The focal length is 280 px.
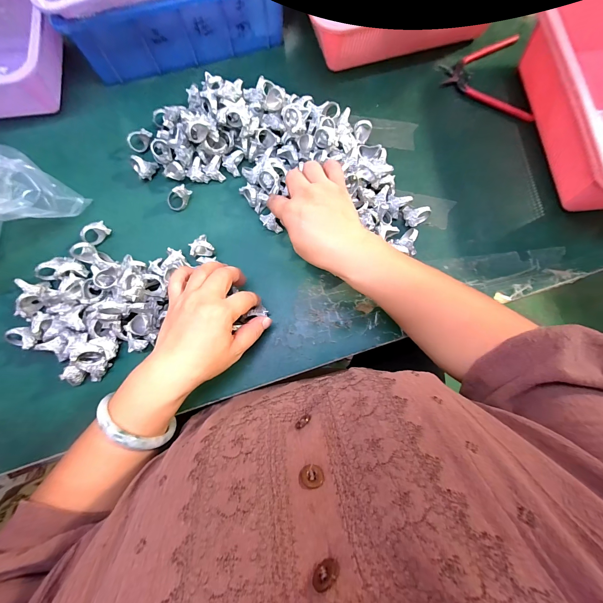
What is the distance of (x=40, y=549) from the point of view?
19.2cm

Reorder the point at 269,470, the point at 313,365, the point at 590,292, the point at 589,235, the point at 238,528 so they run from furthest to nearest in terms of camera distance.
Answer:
1. the point at 590,292
2. the point at 589,235
3. the point at 313,365
4. the point at 269,470
5. the point at 238,528

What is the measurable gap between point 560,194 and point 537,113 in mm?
122

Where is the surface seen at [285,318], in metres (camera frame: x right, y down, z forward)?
(-0.020, 0.021, 0.343)

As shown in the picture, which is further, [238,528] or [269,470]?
[269,470]

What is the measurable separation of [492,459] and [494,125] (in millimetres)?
440

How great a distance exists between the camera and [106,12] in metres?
0.33

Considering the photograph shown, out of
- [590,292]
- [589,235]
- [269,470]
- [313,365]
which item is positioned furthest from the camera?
[590,292]

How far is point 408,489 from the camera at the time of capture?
0.15 m

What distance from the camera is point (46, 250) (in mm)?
361

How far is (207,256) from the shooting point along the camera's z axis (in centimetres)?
35.0

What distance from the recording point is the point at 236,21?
1.249 feet

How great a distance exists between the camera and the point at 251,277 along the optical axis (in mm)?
357

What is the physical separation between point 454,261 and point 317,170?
0.677 ft

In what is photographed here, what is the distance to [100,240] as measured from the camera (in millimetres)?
362

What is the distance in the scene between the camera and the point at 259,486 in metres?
0.16

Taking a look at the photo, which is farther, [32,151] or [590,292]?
[590,292]

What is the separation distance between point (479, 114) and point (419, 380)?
40.5 centimetres

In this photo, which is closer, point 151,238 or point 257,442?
point 257,442

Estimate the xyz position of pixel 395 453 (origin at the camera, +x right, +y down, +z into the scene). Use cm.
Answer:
(5.4, 8.7, 16.1)

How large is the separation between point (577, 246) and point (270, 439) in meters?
0.45

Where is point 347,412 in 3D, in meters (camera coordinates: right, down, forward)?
(0.032, 0.076, 0.192)
